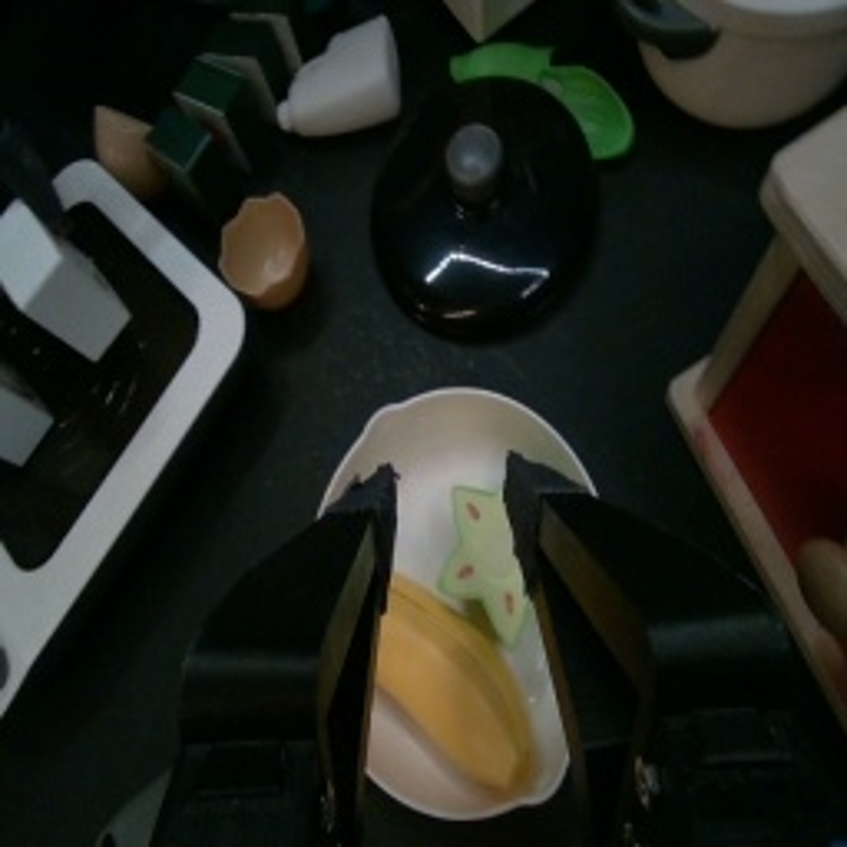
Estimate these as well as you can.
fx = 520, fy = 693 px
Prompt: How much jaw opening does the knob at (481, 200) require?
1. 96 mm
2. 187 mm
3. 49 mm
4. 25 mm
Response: 4

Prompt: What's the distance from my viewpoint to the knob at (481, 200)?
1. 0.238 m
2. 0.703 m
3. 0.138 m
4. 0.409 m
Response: 1

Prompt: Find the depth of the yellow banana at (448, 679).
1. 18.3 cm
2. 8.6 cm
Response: 1

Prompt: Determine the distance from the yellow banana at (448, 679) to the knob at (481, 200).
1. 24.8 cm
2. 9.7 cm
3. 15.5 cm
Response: 3

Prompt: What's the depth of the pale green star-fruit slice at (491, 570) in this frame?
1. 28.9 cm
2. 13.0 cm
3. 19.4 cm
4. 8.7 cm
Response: 3

